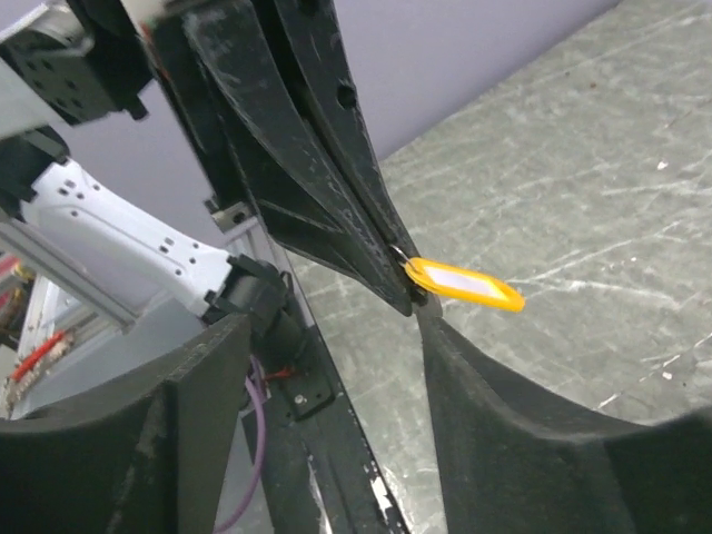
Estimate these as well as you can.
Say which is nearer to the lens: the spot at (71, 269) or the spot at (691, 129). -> Weighing the spot at (71, 269) against the spot at (691, 129) for camera distance, the nearer is the spot at (691, 129).
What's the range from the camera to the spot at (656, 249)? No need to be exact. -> The scene depth at the spot at (656, 249) is 476 millimetres.
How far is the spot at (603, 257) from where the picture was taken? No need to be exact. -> In this image, the depth of the spot at (603, 257) is roughly 498 millimetres.
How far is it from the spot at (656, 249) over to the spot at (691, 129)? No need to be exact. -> The segment joining the spot at (656, 249) and the spot at (691, 129) has a length of 181 millimetres.
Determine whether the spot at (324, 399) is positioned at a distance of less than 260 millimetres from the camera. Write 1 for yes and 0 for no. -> 0
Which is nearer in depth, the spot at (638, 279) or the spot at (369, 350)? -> Comparing the spot at (638, 279) with the spot at (369, 350), the nearer to the camera is the spot at (638, 279).
